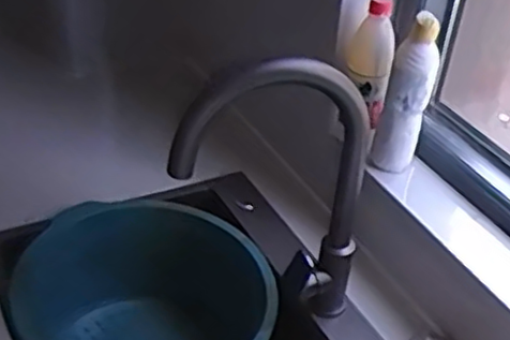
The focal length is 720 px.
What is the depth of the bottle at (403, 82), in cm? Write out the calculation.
Endpoints: (430, 12), (388, 172)
True size ≈ 23.1 cm
Apparent size = √((430 − 388)² + (172 − 12)²) = 165 px
Depth = focal length × true size ÷ apparent size = 720 × 23.1 ÷ 165 = 100.8 cm
